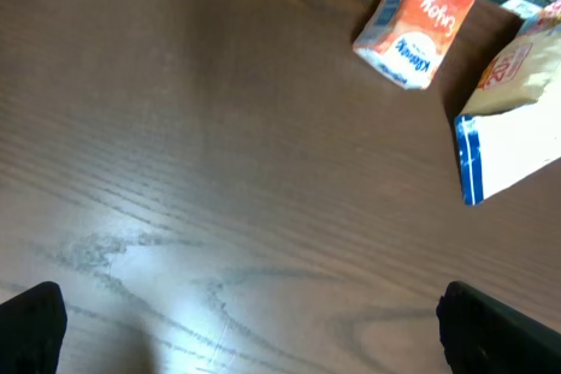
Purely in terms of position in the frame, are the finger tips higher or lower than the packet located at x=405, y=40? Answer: lower
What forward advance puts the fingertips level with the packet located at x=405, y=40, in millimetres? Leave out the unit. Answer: 184
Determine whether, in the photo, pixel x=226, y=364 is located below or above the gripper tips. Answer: below
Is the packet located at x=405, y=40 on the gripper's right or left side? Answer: right
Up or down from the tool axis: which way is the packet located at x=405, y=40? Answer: up
